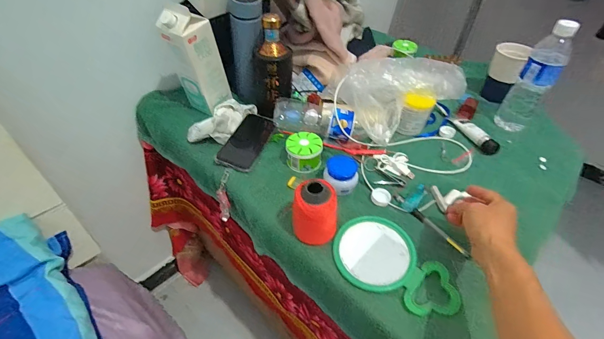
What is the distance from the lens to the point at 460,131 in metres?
0.66

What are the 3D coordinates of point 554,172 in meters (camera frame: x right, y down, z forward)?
(0.494, 0.007, 0.596)

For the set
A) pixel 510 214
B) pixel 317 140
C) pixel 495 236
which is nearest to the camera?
pixel 495 236

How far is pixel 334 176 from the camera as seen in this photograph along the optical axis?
1.733 feet

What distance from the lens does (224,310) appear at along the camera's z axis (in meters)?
1.19

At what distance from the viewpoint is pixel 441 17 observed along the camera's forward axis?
52.67 inches

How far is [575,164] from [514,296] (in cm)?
48.7

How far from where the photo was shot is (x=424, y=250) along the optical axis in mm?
468

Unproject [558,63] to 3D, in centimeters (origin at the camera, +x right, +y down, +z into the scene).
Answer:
(48.7, -20.1, 57.6)

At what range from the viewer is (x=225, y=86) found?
67.1cm

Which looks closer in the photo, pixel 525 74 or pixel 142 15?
pixel 525 74

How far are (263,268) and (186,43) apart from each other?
19.35 inches

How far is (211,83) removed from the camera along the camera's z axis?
2.073 ft

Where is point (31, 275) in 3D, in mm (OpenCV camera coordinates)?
(-496, 195, 557)

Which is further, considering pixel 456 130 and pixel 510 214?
pixel 456 130

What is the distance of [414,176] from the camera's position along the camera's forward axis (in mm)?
565

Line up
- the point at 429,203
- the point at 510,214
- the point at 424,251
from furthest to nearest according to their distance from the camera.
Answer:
the point at 429,203 → the point at 424,251 → the point at 510,214

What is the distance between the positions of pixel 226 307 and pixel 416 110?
1029mm

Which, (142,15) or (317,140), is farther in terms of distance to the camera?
(142,15)

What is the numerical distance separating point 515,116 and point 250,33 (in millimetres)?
599

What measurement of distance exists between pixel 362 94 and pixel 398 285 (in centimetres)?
35.6

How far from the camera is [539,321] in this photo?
0.26 meters

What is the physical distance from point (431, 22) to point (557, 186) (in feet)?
3.42
